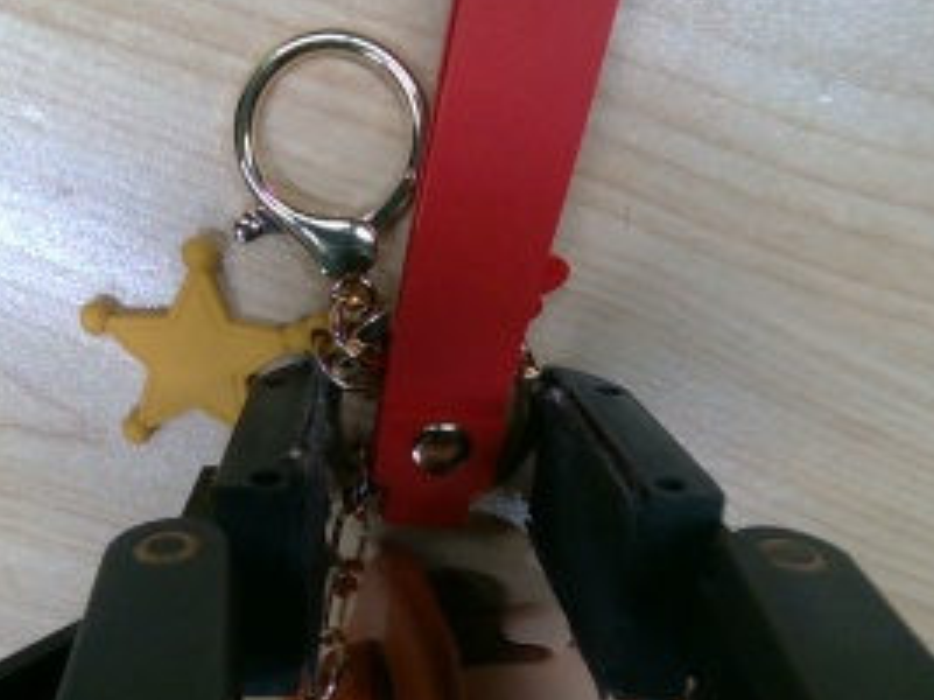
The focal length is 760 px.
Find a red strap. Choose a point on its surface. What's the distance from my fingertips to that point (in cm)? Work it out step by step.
Where the fingertips would meet: pixel (429, 446), depth ≈ 11.2 cm
Red strap: pixel (526, 26), depth ≈ 7.1 cm
Forward = object depth − fingertip depth = 7.1 − 11.2 = -4.1 cm
Right of the fingertips ≈ 0.6 cm
Down from the fingertips ≈ -4.2 cm
Distance = √(forward² + right² + down²) = √((-4.1)² + 0.6² + (-4.2)²) = 5.9 cm
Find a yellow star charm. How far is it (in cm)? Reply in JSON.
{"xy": [204, 351], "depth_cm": 10.3}
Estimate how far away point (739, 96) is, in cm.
9.1
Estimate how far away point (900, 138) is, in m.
0.093
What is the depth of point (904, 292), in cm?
10.1
